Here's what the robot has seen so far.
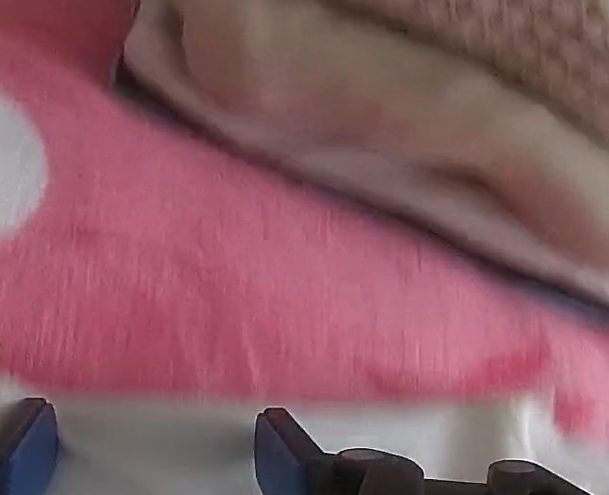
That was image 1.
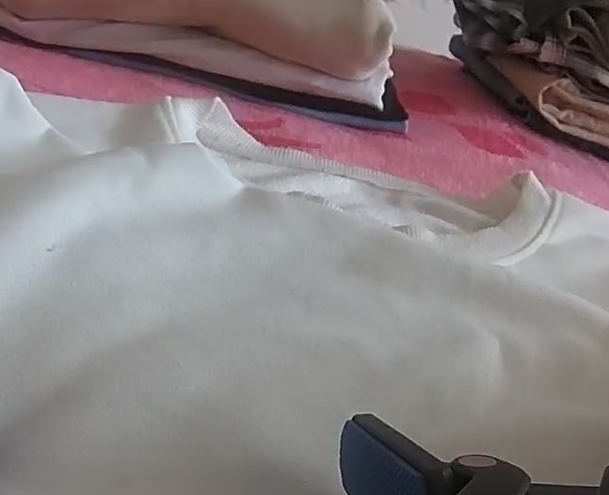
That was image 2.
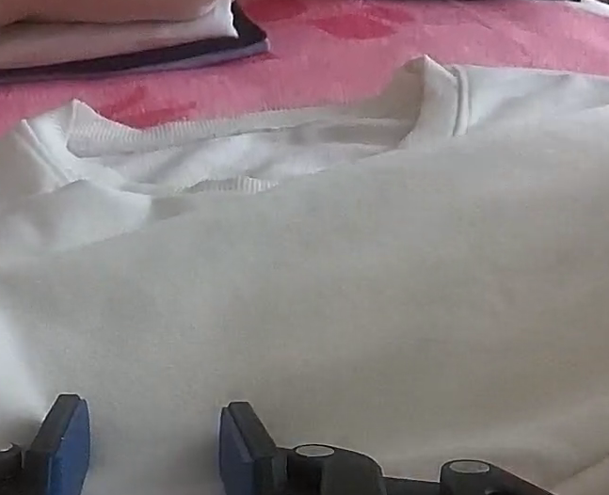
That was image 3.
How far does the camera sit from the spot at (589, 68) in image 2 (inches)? 18.0 inches
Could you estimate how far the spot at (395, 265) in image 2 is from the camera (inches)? 9.4 inches
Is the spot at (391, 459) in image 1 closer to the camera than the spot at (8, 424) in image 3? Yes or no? yes
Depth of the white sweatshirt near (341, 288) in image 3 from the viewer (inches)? 7.5 inches
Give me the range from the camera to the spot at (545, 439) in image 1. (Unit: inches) 8.9 inches
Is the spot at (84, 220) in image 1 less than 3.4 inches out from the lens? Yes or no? no
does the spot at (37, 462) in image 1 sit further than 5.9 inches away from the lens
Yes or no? no
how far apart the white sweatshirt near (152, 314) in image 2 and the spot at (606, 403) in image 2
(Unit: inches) 5.5 inches
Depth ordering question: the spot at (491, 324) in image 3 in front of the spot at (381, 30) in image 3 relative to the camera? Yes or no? yes
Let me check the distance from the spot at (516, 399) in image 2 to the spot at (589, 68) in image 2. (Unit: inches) 13.5 inches
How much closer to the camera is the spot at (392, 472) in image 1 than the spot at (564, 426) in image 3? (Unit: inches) 2.2 inches
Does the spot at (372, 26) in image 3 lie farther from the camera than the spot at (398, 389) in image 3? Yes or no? yes
